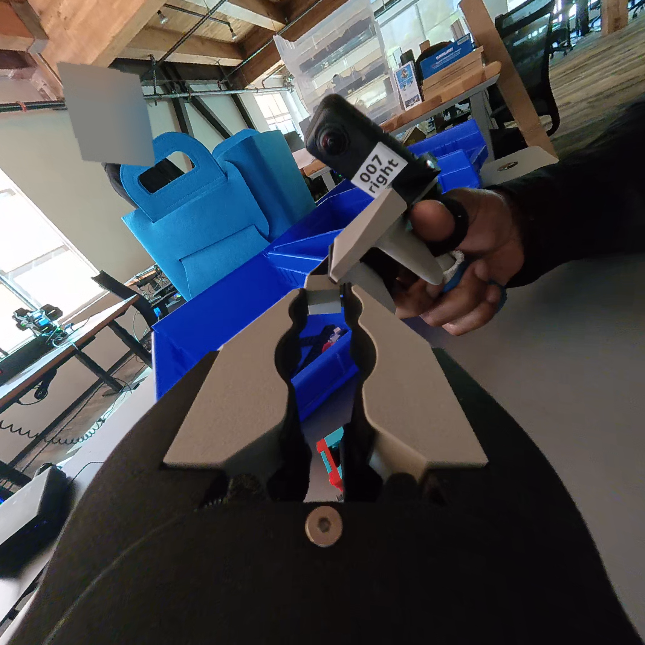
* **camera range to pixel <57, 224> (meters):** 3.520
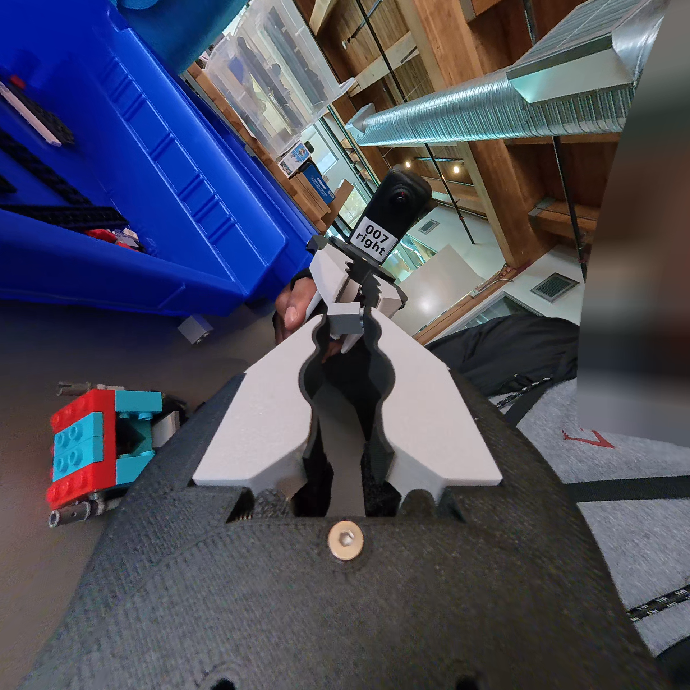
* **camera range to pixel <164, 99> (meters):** 0.241
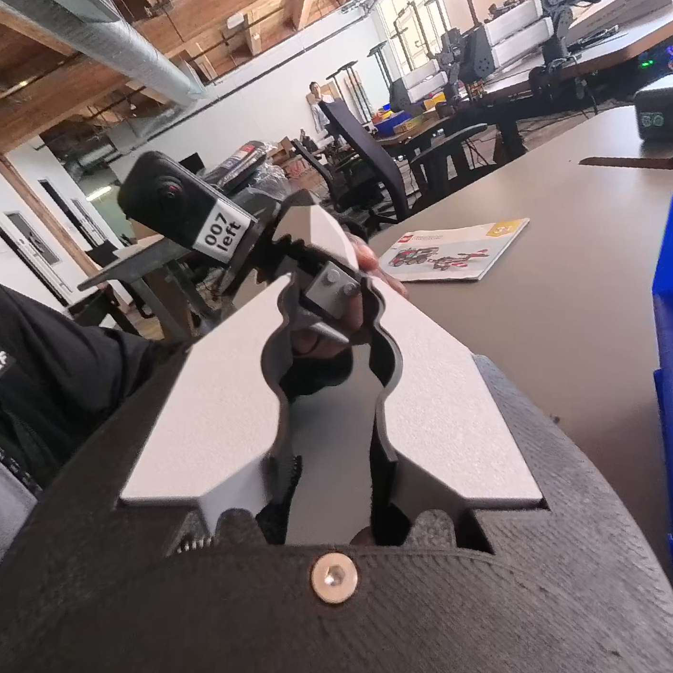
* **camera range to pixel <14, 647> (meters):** 0.049
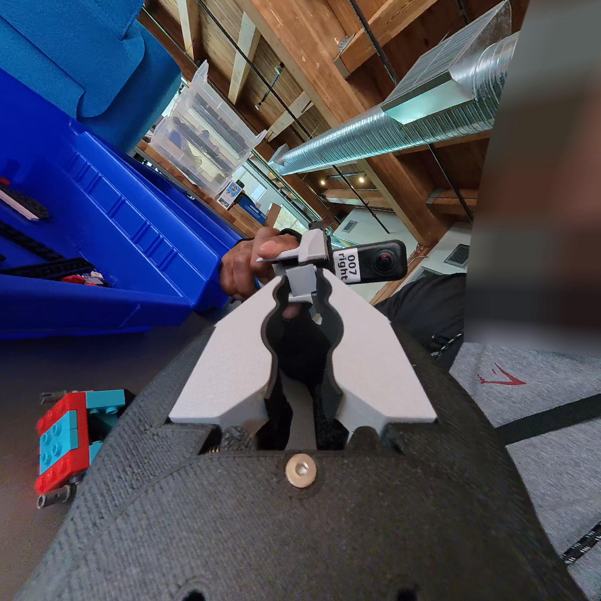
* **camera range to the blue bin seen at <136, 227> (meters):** 0.265
